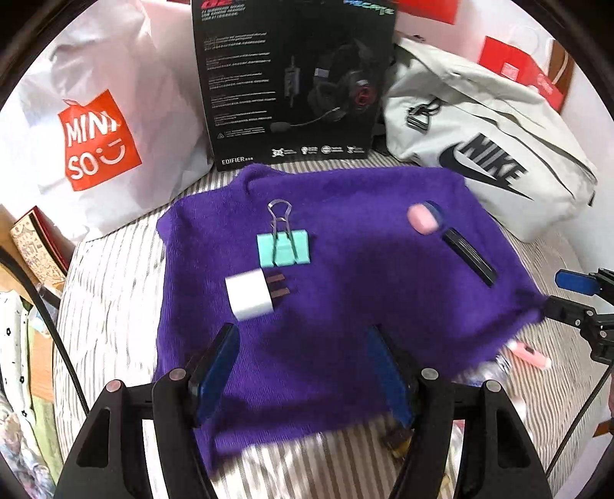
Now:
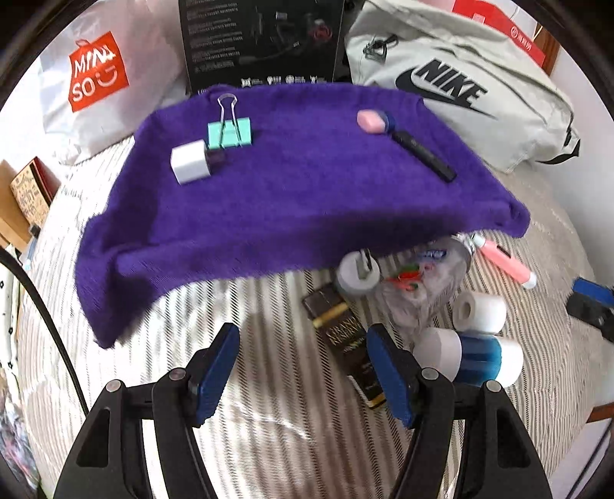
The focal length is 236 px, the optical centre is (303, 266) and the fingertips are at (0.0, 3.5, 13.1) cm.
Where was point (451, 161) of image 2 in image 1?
[493, 260]
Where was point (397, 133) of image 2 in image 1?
[447, 232]
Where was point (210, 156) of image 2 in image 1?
[274, 291]
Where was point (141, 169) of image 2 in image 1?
[186, 301]
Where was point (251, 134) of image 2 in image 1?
[308, 250]
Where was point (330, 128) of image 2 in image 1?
[385, 231]
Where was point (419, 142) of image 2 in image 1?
[467, 243]
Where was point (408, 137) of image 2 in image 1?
[456, 236]
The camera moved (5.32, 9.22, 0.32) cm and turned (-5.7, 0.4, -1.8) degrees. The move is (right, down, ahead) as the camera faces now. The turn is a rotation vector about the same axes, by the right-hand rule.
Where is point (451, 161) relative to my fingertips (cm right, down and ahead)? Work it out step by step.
Same point in image 1: (493, 260)
Lens distortion: too large to triangulate
Estimated depth ≈ 20.2 cm
Right of the camera ≈ 16.3 cm
Down from the camera ≈ -11.5 cm
Offset = (right, down, depth) - fingertips = (16.3, -11.5, 20.2) - (0.0, 3.5, 13.1) = (16.3, -15.0, 7.1) cm
Would the fingertips close on that exact spot? no
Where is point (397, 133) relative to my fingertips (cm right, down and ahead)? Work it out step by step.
Same point in image 1: (447, 232)
Lens distortion: too large to triangulate
Estimated depth ≈ 21.1 cm
Right of the camera ≈ 10.2 cm
Down from the camera ≈ -14.4 cm
Offset = (right, down, depth) - fingertips = (10.2, -14.4, 21.1) - (0.0, 3.5, 13.1) = (10.2, -17.9, 8.0) cm
Would the fingertips close on that exact spot? no
